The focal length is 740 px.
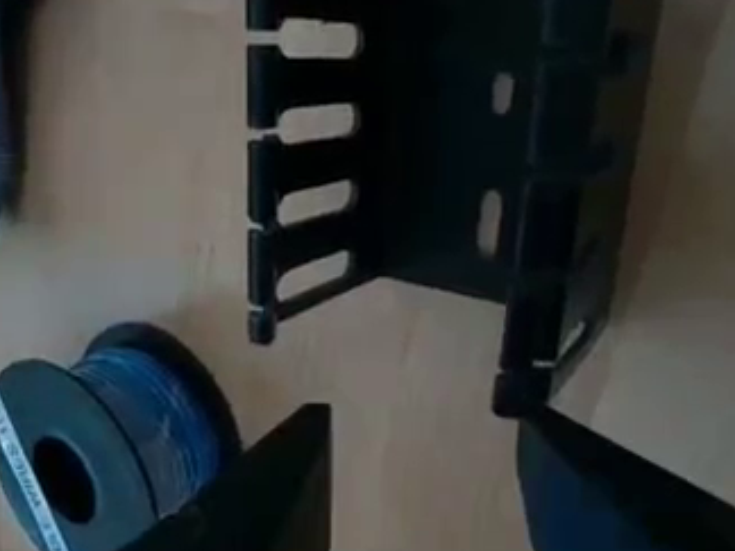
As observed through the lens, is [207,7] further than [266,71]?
Yes

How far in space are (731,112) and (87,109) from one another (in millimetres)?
160

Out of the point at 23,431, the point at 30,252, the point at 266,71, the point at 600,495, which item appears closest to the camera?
the point at 600,495

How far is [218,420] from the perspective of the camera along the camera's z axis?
20.1 cm

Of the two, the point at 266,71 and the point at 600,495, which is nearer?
the point at 600,495

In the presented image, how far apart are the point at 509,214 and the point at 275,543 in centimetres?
9.2

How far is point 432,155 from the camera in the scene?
14.5 centimetres

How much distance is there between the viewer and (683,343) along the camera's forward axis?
13.4cm

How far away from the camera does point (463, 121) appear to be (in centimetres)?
14.0

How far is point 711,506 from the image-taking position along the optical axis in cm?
7.2

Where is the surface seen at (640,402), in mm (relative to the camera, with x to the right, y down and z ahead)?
(53, 25, 141)

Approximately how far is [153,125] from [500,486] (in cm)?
12.4

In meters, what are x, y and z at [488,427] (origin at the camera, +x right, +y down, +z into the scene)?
(0.027, 0.033, 0.160)

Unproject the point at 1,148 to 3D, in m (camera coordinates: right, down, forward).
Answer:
(-0.104, -0.036, 0.210)

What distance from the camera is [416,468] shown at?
17.3 centimetres

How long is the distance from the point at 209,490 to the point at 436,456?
0.332ft

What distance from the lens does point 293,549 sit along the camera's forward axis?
0.240 ft

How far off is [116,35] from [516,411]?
14.4cm

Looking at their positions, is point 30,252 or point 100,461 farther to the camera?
point 30,252

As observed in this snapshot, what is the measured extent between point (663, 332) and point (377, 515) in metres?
0.087

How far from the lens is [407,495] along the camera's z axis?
0.581 ft

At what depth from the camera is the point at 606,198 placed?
121mm

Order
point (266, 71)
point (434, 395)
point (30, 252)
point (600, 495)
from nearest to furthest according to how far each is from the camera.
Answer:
point (600, 495) → point (266, 71) → point (434, 395) → point (30, 252)
